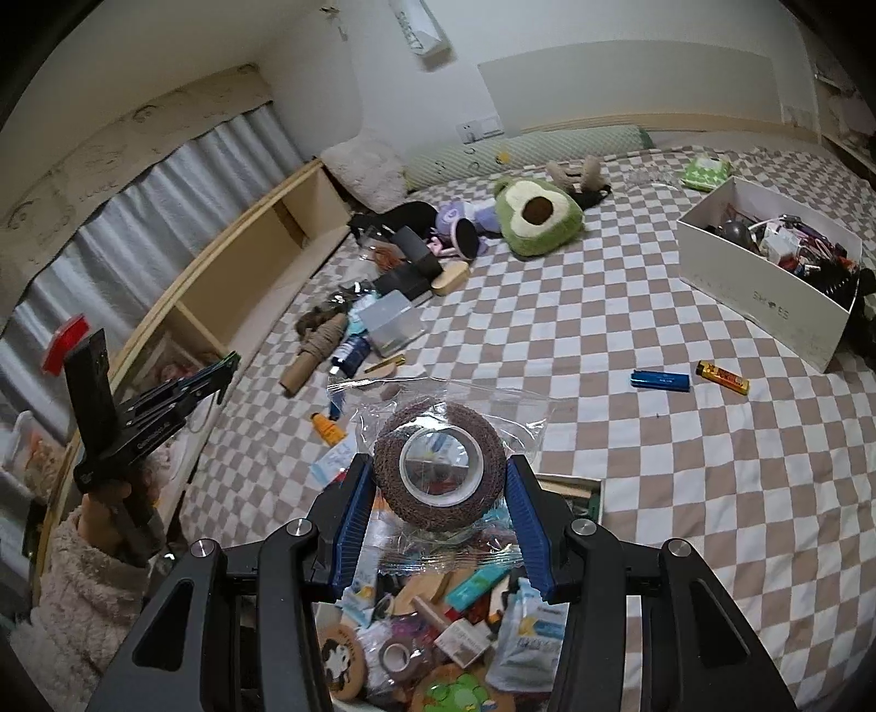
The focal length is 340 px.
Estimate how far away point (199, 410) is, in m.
0.714
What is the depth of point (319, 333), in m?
0.669
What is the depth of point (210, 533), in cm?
47.9
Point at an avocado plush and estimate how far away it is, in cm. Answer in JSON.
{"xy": [540, 218], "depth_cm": 58.0}
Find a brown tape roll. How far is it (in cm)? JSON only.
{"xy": [430, 517], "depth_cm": 11.1}
